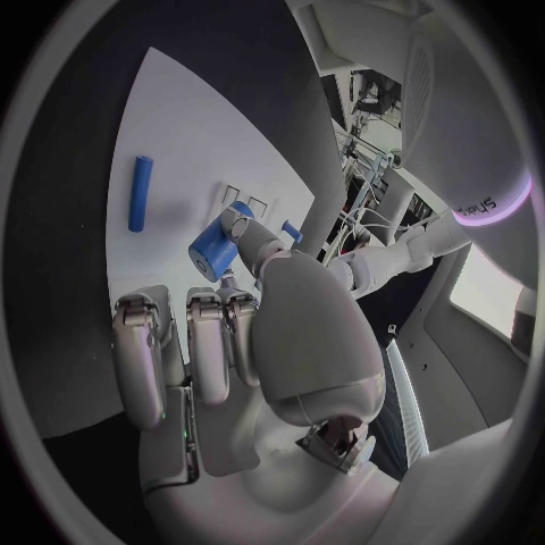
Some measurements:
Of the board @ 181,148 and the spot at pixel 284,110, the lower depth value goes to the board @ 181,148.
Taking depth into account, the spot at pixel 325,199 and the board @ 181,148 are 444 mm apart.
Comparing the spot at pixel 307,152 and the spot at pixel 198,190, the more distant object is the spot at pixel 307,152.
The estimated depth of the spot at pixel 325,199 from the camera is 453 mm.
The distance from the camera to the spot at pixel 231,164 comes out to 158 mm.
From where the picture was taken, the spot at pixel 352,156 is about 1283 mm away.
The range from the camera to the spot at pixel 316,242 is 631 mm.
